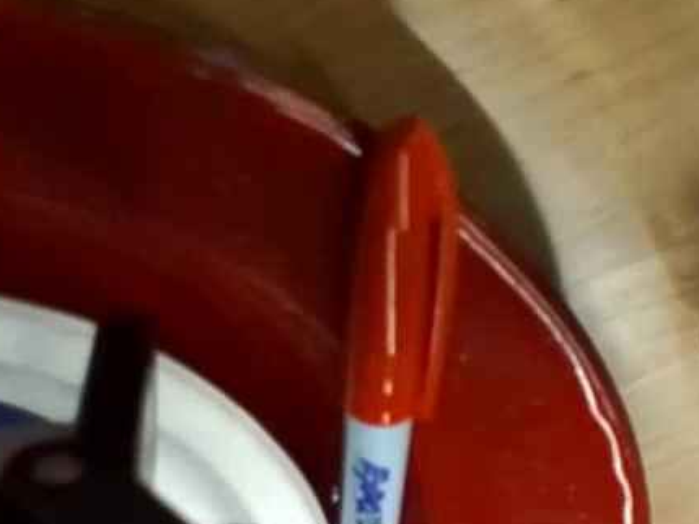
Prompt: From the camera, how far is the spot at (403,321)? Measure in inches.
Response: 7 inches.

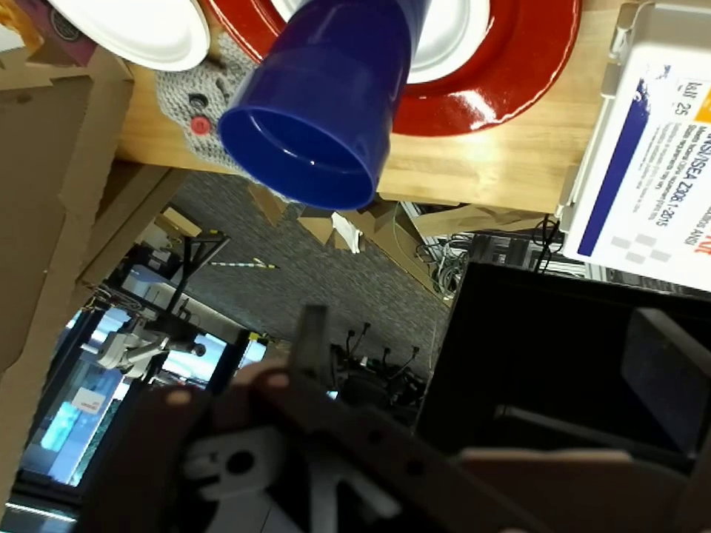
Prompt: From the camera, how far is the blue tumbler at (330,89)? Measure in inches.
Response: 10 inches.

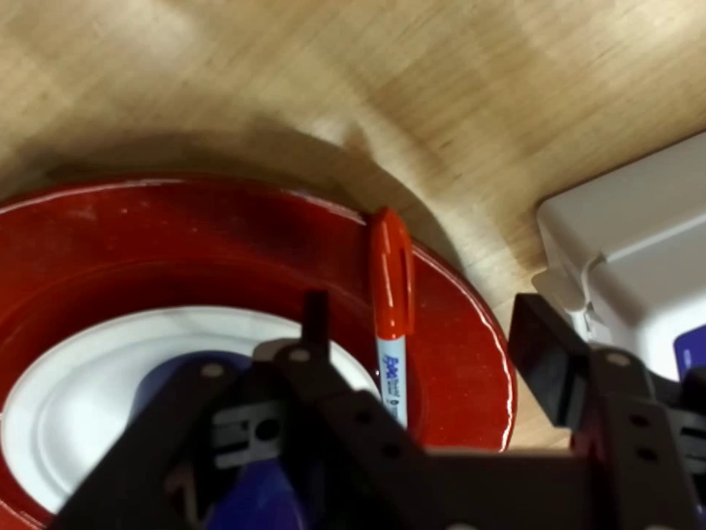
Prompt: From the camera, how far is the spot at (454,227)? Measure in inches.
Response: 8 inches.

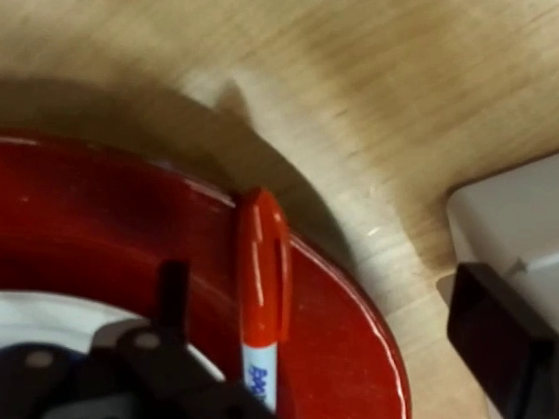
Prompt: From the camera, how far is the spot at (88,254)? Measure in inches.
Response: 7 inches.

